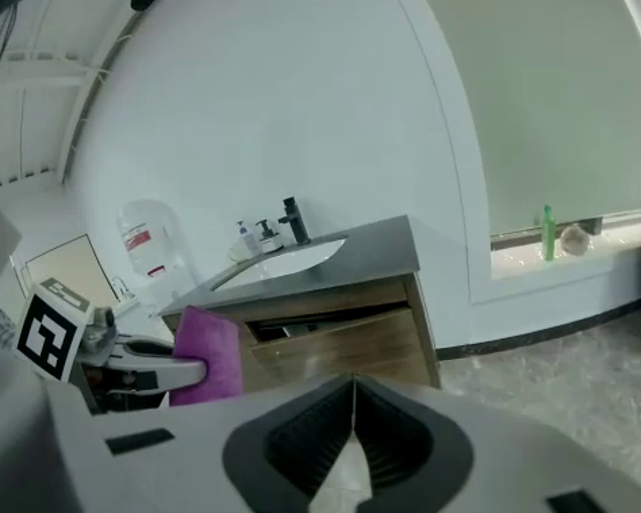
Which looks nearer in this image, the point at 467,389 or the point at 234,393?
the point at 234,393

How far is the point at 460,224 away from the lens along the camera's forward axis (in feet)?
2.131

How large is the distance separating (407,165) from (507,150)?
471 millimetres

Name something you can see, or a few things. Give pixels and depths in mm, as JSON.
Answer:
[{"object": "purple cloth", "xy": [206, 353], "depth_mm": 209}]

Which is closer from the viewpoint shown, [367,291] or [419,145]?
[367,291]

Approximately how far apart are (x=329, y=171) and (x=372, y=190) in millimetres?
180

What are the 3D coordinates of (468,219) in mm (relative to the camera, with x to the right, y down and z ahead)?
(538, -145, 633)

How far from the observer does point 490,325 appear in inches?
28.43

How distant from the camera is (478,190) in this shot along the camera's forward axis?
1.921 feet

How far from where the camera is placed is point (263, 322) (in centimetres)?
47.8

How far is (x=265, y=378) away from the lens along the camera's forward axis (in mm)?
547

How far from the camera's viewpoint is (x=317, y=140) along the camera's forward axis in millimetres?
733

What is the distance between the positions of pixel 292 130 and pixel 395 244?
63.7cm

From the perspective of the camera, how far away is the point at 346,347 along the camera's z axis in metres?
0.379

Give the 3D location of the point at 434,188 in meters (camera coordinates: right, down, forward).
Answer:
(0.399, -0.249, 0.645)

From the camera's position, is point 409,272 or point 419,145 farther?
point 419,145

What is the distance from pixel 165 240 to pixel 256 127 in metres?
0.931

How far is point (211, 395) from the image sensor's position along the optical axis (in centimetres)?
19.4
